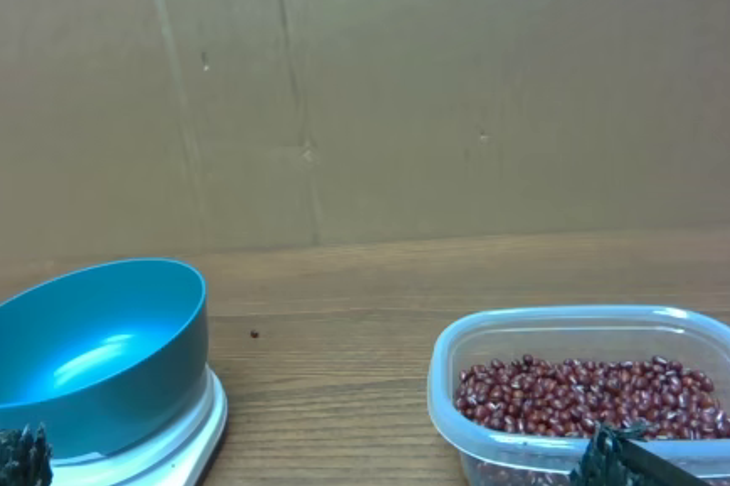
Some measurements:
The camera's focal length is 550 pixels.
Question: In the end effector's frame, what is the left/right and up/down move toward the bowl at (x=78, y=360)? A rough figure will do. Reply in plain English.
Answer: The alignment correction needed for the bowl at (x=78, y=360) in the gripper frame is 18 centimetres to the left and 17 centimetres down.

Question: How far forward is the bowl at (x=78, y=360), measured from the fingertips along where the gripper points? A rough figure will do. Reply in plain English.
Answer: 27 centimetres forward.

